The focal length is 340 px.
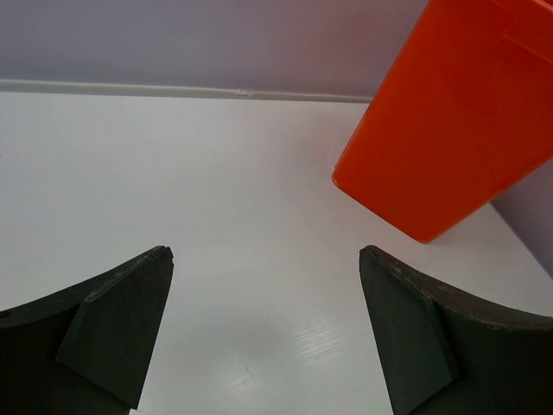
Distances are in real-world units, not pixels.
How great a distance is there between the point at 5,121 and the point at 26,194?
0.14 meters

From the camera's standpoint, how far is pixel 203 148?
0.59 metres

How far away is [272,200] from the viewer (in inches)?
22.55

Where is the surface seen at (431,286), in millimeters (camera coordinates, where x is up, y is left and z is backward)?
(-21, -42, -93)

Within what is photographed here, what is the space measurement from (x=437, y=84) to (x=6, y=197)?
0.58 meters

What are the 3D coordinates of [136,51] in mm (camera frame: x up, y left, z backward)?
(288, 254, -600)

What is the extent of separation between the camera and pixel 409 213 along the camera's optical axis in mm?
599

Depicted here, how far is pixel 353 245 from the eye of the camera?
0.57 metres

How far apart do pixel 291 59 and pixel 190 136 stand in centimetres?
29.7

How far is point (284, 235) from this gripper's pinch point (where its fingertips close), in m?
0.39

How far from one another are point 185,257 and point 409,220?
39.5 centimetres

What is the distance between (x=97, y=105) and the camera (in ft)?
1.88

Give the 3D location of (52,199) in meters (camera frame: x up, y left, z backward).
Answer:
(0.018, 0.304, -0.449)

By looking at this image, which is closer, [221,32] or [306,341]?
[306,341]

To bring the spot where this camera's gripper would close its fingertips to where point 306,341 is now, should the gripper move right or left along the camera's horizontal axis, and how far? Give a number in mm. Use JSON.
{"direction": "right", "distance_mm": 42}

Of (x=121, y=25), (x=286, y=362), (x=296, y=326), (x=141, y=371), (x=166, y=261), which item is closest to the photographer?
(x=141, y=371)

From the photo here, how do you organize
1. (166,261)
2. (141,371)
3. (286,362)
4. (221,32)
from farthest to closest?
1. (221,32)
2. (286,362)
3. (166,261)
4. (141,371)

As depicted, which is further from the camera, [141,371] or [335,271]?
[335,271]

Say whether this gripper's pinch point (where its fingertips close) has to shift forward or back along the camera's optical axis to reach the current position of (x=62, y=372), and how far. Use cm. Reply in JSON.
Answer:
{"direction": "back", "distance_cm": 7.3}

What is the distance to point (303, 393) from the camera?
0.41 m

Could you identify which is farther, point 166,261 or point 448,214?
point 448,214

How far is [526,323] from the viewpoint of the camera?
6.0 cm

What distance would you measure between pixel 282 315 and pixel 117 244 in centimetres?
23.7

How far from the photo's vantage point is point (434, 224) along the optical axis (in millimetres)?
587

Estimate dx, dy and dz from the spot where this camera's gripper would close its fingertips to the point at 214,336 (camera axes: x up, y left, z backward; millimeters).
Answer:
(-135, 72, -261)

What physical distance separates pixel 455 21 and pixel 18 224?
58.7 cm

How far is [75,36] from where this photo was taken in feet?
1.79
